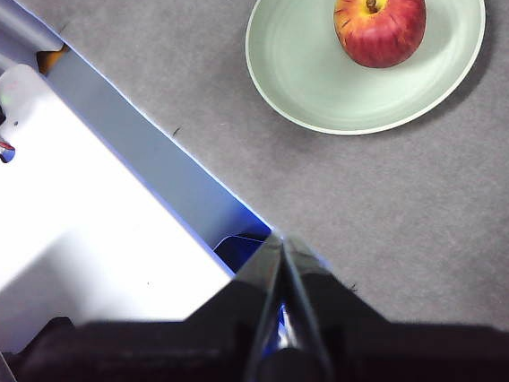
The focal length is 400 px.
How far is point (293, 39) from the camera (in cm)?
38.2
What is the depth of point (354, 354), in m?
0.055
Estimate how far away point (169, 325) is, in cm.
5.7
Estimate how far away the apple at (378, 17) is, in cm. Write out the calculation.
True size ≈ 6.6 cm
Edges: (334, 17), (425, 17)
Apparent size = 425 − 334 = 91 px
Depth = focal length × true size / apparent size = 400 × 6.6 / 91 = 29.0 cm
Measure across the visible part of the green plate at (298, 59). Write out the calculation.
True size ≈ 19.4 cm
Edges: (245, 43), (480, 43)
Apparent size = 480 − 245 = 235 px
